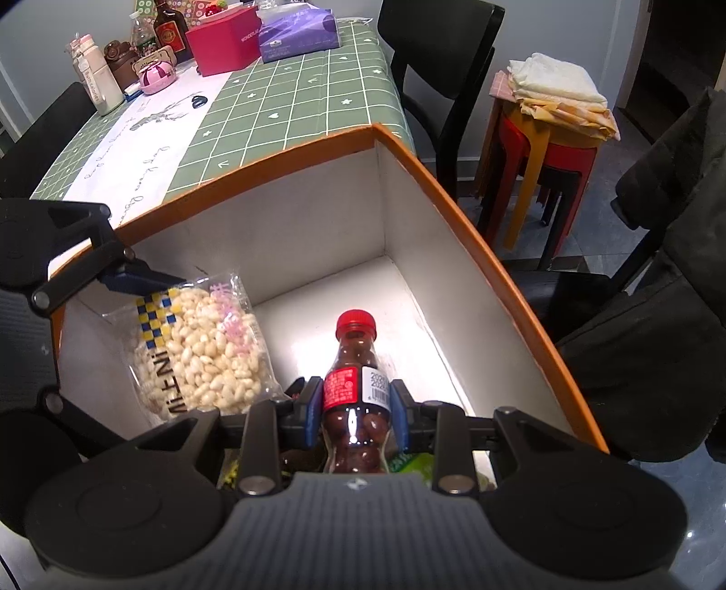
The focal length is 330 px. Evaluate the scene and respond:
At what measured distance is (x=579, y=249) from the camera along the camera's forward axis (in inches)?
42.91

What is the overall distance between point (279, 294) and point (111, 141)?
578 millimetres

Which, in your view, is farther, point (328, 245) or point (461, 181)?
point (461, 181)

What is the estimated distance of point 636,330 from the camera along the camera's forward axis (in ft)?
1.007

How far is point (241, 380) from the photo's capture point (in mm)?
164

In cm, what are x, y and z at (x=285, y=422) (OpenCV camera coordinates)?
(-2.2, 3.4, 9.6)

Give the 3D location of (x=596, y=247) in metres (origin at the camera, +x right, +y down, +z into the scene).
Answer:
(0.940, -0.237, 1.085)

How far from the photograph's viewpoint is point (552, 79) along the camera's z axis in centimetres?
56.3

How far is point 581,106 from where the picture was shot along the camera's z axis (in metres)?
0.535

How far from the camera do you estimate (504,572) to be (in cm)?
3.5

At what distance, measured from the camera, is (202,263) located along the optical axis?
18.8 centimetres

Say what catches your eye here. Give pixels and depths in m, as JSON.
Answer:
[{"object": "pink box", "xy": [223, 41], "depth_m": 0.457}, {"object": "purple tissue pack", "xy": [297, 30], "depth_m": 0.459}, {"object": "green checked cloth", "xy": [290, 95], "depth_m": 0.414}, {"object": "orange box", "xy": [477, 245], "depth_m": 0.114}]

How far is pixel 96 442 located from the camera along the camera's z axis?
0.086m

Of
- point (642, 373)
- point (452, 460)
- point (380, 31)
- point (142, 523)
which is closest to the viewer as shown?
point (142, 523)

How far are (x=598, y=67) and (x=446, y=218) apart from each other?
4.002ft

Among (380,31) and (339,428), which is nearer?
(339,428)

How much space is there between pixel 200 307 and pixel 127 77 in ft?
3.137

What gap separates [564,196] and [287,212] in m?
0.875
